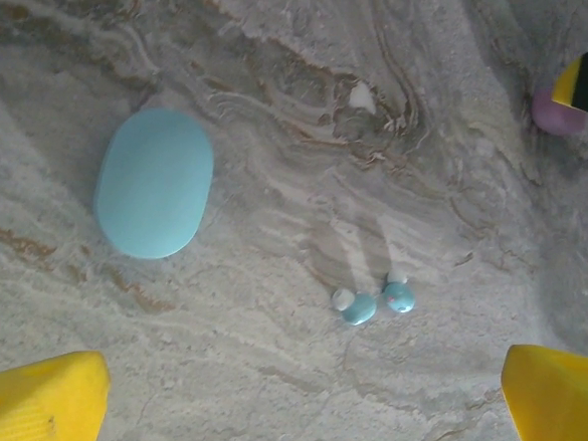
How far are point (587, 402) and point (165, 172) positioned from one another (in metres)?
0.141

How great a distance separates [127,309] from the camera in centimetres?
17.0

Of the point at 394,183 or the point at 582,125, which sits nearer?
the point at 394,183

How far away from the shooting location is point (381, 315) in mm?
252

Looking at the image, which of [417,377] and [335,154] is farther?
[417,377]

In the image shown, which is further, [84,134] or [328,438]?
[328,438]

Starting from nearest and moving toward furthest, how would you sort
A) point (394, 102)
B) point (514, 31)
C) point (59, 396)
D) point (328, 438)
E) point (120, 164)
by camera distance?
point (59, 396), point (120, 164), point (328, 438), point (394, 102), point (514, 31)

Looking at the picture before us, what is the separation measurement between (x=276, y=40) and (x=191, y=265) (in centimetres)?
12.6

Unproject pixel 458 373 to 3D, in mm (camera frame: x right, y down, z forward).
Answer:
(125, 116, 296)

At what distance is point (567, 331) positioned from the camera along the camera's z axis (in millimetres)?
393

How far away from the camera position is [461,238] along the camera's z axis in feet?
0.975

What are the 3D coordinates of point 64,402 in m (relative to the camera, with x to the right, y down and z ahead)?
(-0.046, 0.037, 0.079)

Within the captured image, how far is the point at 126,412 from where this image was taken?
0.170 m

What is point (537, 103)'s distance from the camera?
0.344 meters

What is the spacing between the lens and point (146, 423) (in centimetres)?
17.4

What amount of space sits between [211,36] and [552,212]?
1.157 ft

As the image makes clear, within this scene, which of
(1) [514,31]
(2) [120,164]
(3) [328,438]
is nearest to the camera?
(2) [120,164]

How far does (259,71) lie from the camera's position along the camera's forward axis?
0.204 metres

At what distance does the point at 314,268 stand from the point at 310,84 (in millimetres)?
103

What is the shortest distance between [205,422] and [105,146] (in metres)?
0.136

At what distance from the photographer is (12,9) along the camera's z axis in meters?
0.148

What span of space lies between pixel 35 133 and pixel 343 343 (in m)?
0.187

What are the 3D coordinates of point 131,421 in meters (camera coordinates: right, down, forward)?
(-0.071, 0.088, 0.171)
